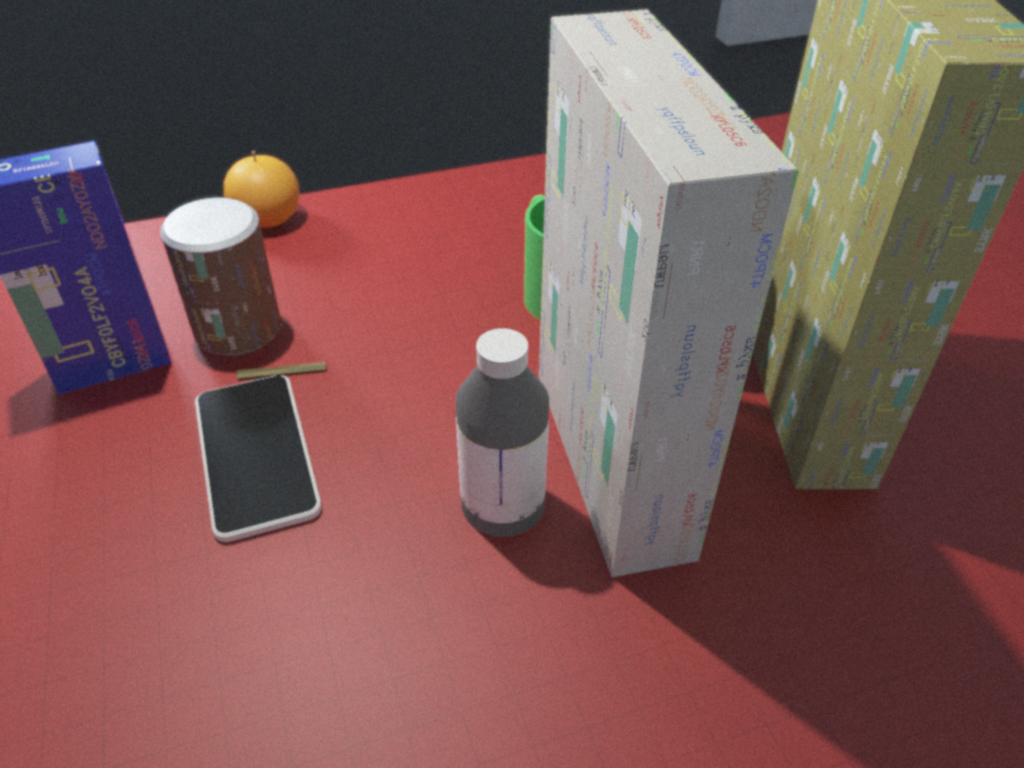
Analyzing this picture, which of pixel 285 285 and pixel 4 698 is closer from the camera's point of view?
pixel 4 698

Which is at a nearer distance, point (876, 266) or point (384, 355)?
point (876, 266)

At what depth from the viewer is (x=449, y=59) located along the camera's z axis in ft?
9.93

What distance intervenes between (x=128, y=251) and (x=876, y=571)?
1.872 feet

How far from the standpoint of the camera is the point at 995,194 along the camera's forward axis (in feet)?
1.47

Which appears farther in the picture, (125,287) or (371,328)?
(371,328)

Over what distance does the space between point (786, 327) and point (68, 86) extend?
294.1cm

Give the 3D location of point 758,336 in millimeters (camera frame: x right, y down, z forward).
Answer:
(202, -39, 700)

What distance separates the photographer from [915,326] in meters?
0.51

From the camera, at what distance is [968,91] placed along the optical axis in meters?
0.41

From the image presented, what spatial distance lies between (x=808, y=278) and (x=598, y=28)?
0.22m

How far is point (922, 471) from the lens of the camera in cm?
62.3

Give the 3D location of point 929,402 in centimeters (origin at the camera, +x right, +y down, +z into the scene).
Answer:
(33.1, 1.5, 67.6)

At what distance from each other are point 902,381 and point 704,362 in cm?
17.9

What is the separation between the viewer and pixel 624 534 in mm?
525

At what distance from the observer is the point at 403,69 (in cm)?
296.1

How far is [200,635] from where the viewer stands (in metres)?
0.52
